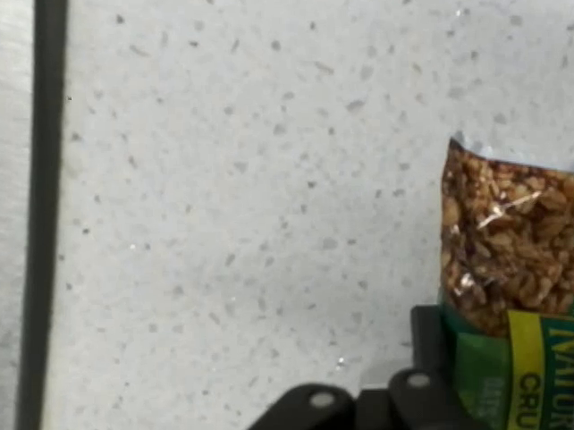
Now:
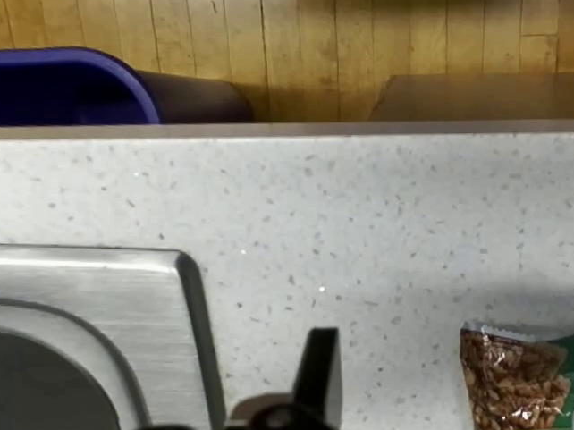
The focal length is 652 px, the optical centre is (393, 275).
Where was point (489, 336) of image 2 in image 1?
[491, 163]
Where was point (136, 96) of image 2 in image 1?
out of view
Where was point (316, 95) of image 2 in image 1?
hidden
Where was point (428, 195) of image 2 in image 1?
out of view
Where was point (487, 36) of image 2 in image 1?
hidden
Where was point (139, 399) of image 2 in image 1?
out of view
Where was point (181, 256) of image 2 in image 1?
out of view
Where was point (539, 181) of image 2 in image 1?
out of view
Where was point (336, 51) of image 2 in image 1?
hidden
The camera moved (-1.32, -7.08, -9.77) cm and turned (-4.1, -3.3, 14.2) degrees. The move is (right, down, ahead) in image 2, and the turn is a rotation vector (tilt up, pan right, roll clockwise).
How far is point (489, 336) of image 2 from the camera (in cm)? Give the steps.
Match in image 1: (491, 163)
Lens distortion: small
Without the rotation = (491, 163) rotated by (4.1, 3.3, -14.2) degrees = (494, 87)
Parallax in y = 87 - 336 = -249 px
Pixels from centre = 87 - 275 = -188 px
Depth = (focal length * move down - pixels from centre * move ahead) / parallax = (652 * (-7.08) - (-188) * (-9.77)) / (-249) = (-4616.16 - 1836.76) / (-249) = -6452.92 / (-249) = 25.9 cm
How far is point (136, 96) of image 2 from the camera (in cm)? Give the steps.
Match in image 1: out of view, so can't triangulate
Depth ~ 58.8 cm
